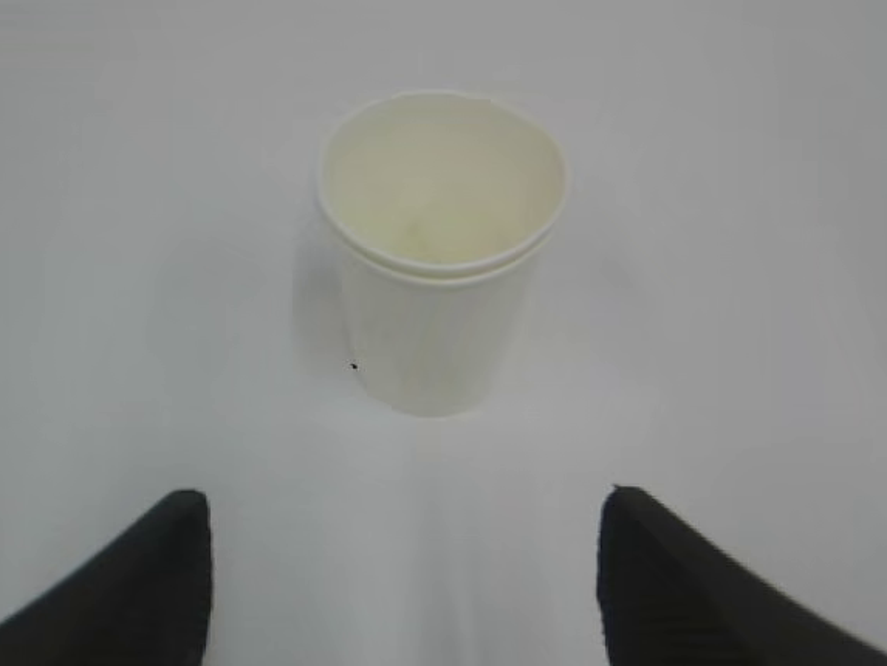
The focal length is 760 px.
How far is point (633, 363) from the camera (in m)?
0.272
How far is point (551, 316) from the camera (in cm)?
28.4
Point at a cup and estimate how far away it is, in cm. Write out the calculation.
Position in the image: (441, 186)
Endpoints: (363, 385), (473, 97)
Span in pixels = sqrt((473 - 363)^2 + (385 - 97)^2) = 308 px
True span ≈ 9.9 cm
Distance = focal length * true span / span in pixels = 760 * 9.9 / 308 = 24.4 cm
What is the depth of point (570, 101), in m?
0.366
